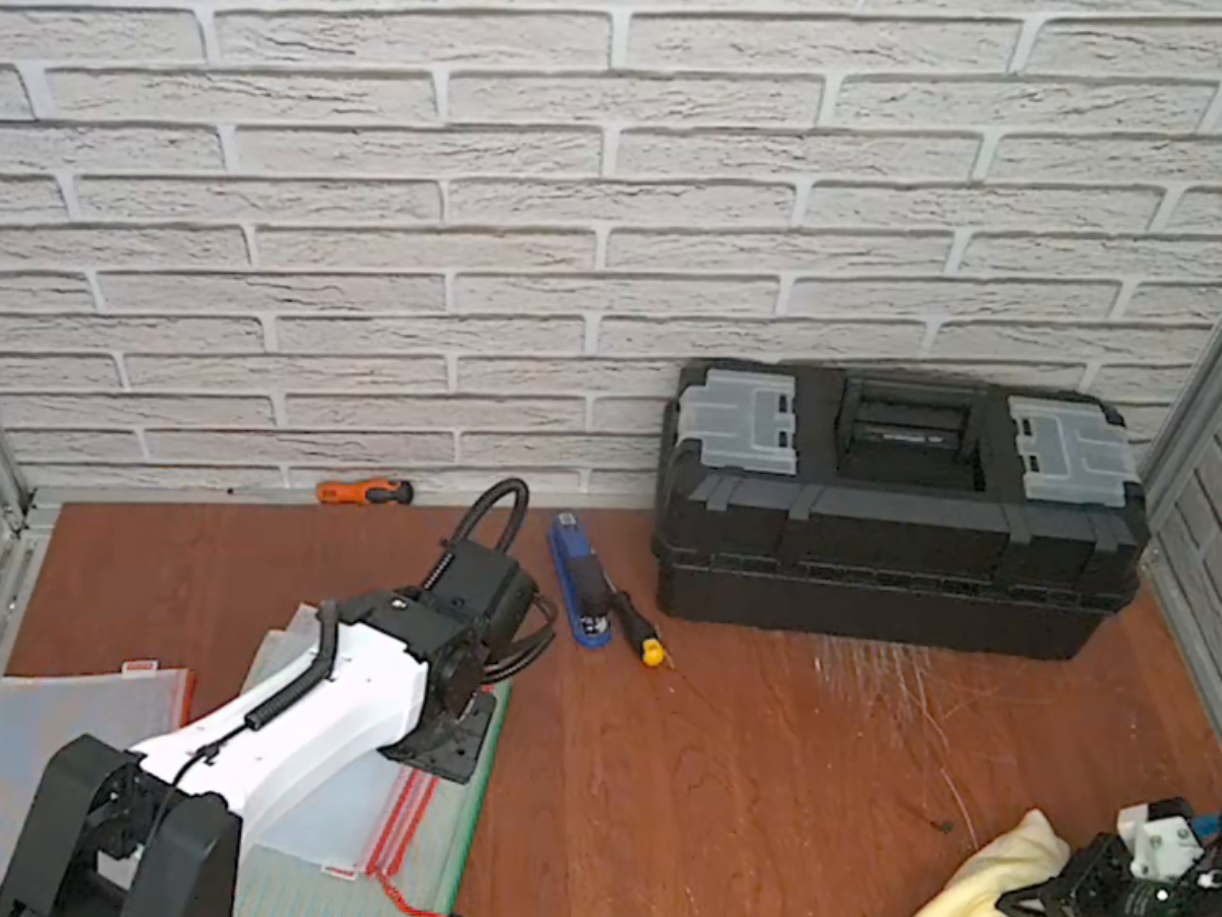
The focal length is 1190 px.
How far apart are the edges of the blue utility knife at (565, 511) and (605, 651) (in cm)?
14.4
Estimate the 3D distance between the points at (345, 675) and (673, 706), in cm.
50.7
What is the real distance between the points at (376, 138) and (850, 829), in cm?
69.3
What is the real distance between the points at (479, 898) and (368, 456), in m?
0.50
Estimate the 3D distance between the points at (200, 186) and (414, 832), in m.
0.57
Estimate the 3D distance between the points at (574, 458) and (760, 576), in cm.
28.3
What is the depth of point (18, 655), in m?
1.12
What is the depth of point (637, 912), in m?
0.95
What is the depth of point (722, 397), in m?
1.08
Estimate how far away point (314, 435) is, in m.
1.21
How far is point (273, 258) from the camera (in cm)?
105.4
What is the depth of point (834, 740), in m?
1.05
